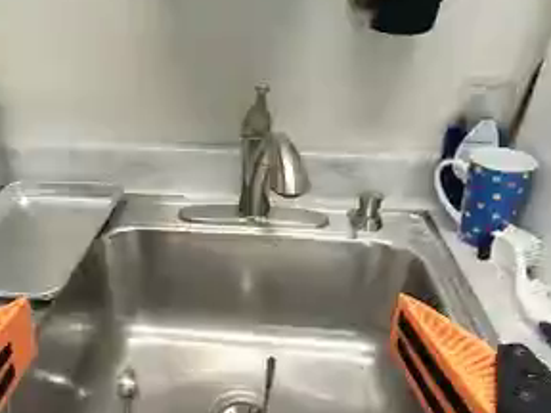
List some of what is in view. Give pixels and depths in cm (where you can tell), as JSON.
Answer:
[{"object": "shallow metal tray", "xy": [22, 245], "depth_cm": 65.3}, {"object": "steel sink", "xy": [345, 303], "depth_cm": 76.0}, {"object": "dotted mug", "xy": [496, 192], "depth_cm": 67.9}, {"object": "faucet", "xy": [259, 157]}]

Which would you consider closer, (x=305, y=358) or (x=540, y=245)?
(x=540, y=245)

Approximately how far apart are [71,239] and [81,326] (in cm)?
14.6

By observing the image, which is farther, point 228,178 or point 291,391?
point 228,178

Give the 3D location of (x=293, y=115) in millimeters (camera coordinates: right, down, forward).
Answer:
(28, -154, 790)

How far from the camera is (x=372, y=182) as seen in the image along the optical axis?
2.686 ft

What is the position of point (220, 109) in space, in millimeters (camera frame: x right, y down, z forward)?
(-96, -166, 781)

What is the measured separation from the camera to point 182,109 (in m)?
0.78

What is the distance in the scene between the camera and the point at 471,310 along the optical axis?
611mm

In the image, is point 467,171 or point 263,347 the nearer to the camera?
point 467,171

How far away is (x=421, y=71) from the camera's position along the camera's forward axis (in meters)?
0.75

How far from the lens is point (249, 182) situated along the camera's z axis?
0.71m

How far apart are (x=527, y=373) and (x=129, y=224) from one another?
26.27 inches

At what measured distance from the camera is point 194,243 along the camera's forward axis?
727 millimetres

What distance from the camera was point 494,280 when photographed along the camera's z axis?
0.67 meters

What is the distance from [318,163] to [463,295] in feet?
1.00

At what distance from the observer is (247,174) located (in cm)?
71.9

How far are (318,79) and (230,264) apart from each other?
33.4 centimetres
